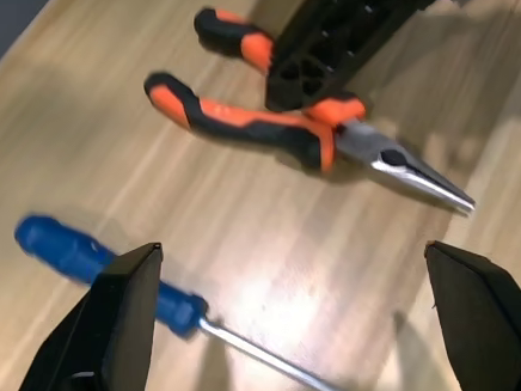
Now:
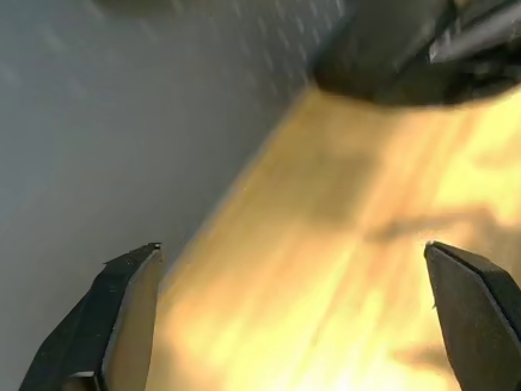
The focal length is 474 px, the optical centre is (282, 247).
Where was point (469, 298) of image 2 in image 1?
on the gripper
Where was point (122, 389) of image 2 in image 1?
on the gripper
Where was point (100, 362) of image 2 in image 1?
on the gripper
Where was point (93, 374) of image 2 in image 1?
on the gripper
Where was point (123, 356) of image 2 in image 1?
on the gripper
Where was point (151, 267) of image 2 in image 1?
on the gripper
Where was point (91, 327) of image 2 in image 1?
on the gripper
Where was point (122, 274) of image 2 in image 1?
on the gripper
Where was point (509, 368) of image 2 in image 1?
on the gripper
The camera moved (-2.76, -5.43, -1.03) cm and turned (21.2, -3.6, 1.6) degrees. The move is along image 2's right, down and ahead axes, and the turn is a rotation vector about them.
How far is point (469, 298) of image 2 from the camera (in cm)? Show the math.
In image 1: it moves with the camera, so can't triangulate
Depth by eye ≈ 10.5 cm
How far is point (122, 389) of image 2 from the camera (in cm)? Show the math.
In image 1: it moves with the camera, so can't triangulate
Depth by eye ≈ 9.0 cm
